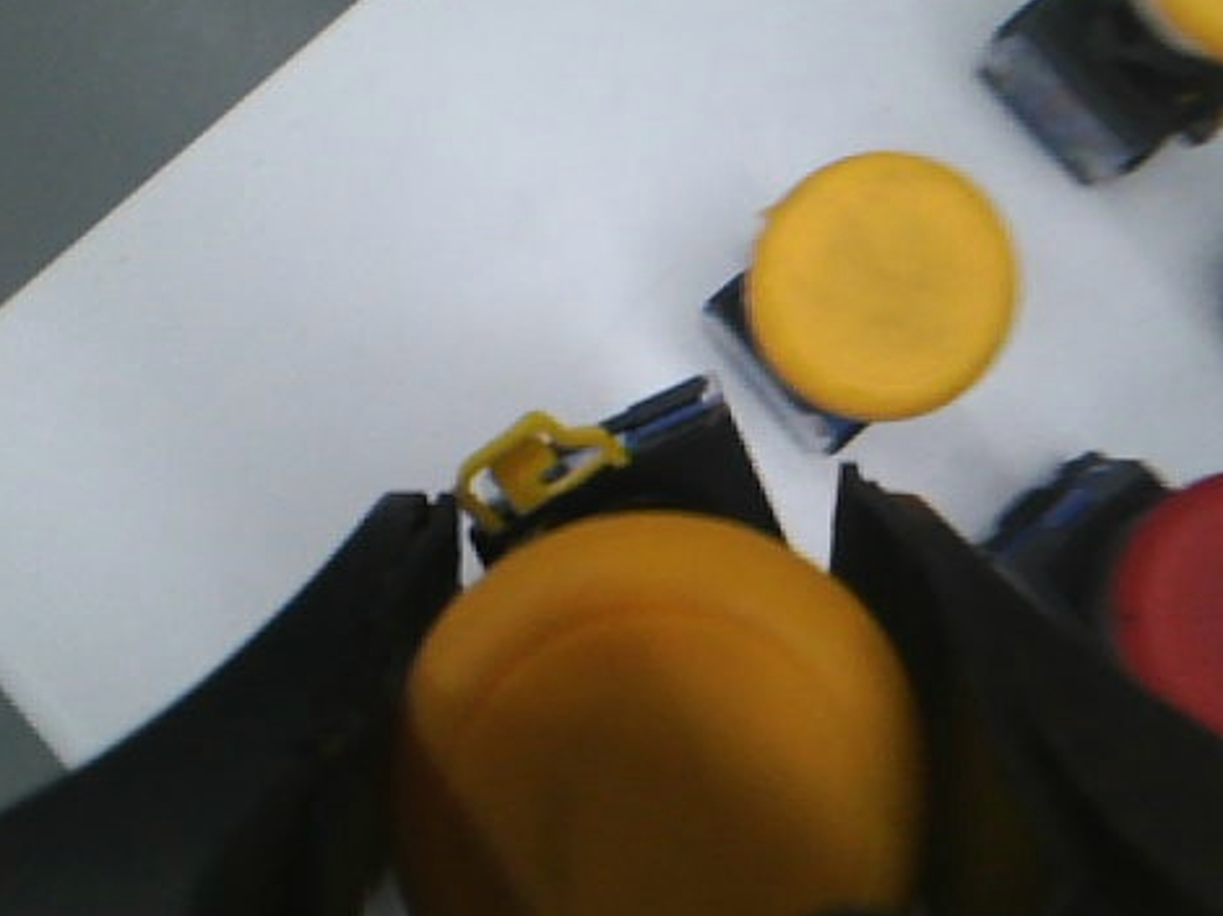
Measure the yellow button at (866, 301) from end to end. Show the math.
Physical size ≈ 3.8 cm
Edge pixels: (786, 383), (979, 189)
Size in the image = √((979 − 786)² + (383 − 189)²) = 274 px
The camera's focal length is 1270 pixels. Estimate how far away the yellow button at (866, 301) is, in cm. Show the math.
Depth = focal length × physical size / size in the image = 1270 × 3.8 / 274 = 17.6 cm
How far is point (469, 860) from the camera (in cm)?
9.1
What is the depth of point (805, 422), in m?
0.227
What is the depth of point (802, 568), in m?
0.100
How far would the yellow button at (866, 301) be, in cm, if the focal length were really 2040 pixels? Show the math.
Depth = focal length × physical size / size in the image = 2040 × 3.8 / 274 = 28.3 cm
